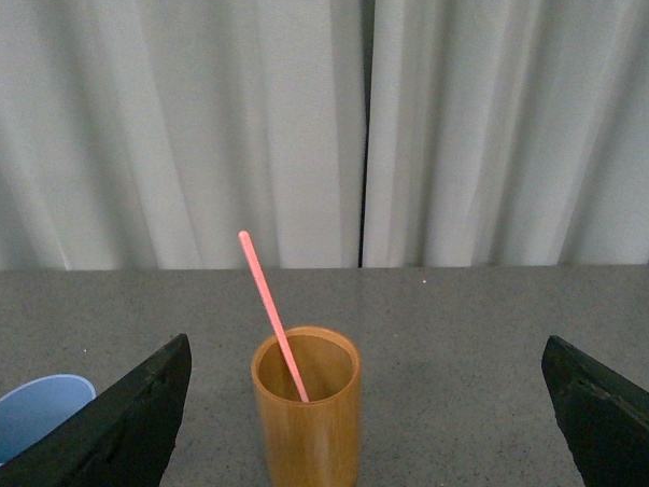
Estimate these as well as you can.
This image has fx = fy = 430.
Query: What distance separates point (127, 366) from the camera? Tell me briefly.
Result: Somewhere near 48.5 cm.
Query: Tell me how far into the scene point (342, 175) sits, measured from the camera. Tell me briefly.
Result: About 58.9 cm from the camera.
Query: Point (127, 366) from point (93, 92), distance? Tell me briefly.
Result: Best guess: 36.4 cm.
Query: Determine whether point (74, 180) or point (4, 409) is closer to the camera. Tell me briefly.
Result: That's point (4, 409).
